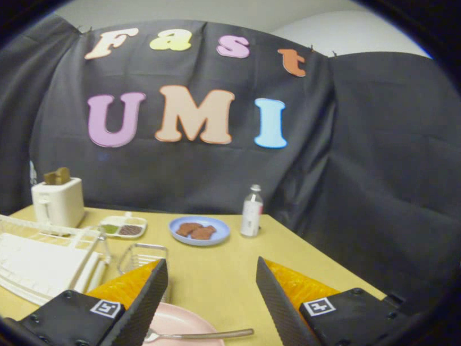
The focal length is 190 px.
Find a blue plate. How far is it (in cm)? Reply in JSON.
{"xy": [220, 235], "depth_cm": 57.5}
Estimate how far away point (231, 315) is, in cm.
25.4
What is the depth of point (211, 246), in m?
0.523
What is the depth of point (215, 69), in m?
0.804
